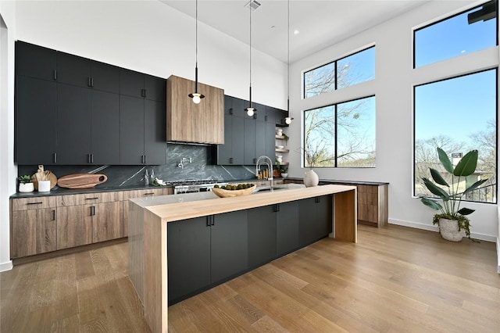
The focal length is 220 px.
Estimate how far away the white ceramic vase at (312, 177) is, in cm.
343.4
